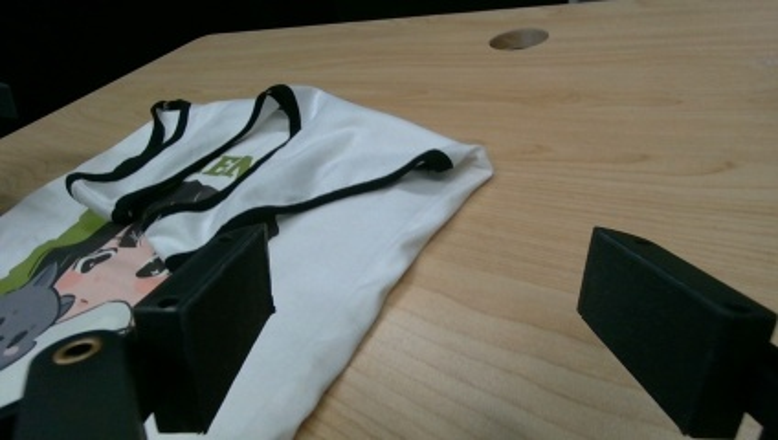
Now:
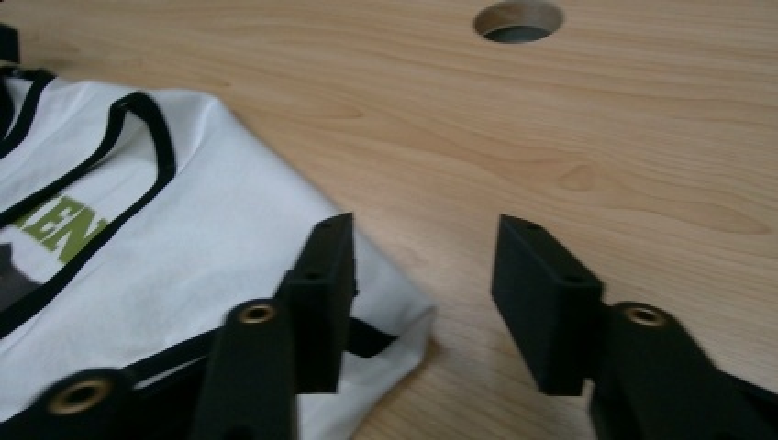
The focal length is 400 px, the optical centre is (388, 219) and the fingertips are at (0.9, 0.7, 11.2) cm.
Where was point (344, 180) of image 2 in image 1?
[424, 119]
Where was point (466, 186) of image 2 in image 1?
[503, 110]
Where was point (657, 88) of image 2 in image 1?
[614, 56]
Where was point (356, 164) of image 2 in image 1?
[430, 111]
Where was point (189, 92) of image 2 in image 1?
[305, 86]
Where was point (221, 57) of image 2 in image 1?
[311, 79]
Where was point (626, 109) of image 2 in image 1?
[596, 67]
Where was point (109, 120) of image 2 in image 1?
[255, 104]
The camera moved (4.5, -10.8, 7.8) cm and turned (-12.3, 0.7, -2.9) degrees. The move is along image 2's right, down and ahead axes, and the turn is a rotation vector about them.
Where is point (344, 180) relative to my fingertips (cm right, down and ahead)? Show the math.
In image 1: (424, 119)
Lens distortion: small
Without the rotation = (424, 119) rotated by (12.3, -0.7, 2.9) degrees = (430, 23)
Parallax in y = 23 - 180 = -157 px
Pixels from centre = 23 - 219 = -196 px
Depth = (focal length * move down - pixels from centre * move ahead) / parallax = (400 * (-10.8) - (-196) * 7.8) / (-157) = (-4320 - (-1528.8)) / (-157) = -2791.2 / (-157) = 17.8 cm
Right of the camera = (x - centre x) * depth / focal length = (344 - 388) * 17.8 / 400 = -2.0 cm
Down from the camera = (y - centre y) * depth / focal length = (180 - 219) * 17.8 / 400 = -1.7 cm
Offset = (right, down, depth) - fingertips = (-2.0, -1.7, 17.8) - (0.9, 0.7, 11.2) = (-2.9, -2.4, 6.6) cm
Between the fingers? no
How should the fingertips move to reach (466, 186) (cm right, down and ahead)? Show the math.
In image 1: (503, 110)
Lens distortion: small
Without the rotation = (503, 110) rotated by (12.3, -0.7, 2.9) degrees = (515, 18)
Parallax in y = 18 - 186 = -168 px
Pixels from centre = 18 - 219 = -201 px
Depth = (focal length * move down - pixels from centre * move ahead) / parallax = (400 * (-10.8) - (-201) * 7.8) / (-168) = (-4320 - (-1567.8)) / (-168) = -2752.2 / (-168) = 16.4 cm
Right of the camera = (x - centre x) * depth / focal length = (466 - 388) * 16.4 / 400 = 3.2 cm
Down from the camera = (y - centre y) * depth / focal length = (186 - 219) * 16.4 / 400 = -1.4 cm
Offset = (right, down, depth) - fingertips = (3.2, -1.4, 16.4) - (0.9, 0.7, 11.2) = (2.3, -2.1, 5.2) cm
Between the fingers? no
